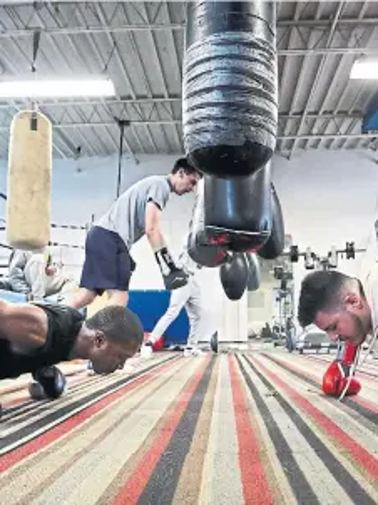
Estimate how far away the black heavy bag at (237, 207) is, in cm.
121.6
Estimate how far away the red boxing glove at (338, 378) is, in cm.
182.0
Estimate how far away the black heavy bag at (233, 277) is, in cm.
258.0
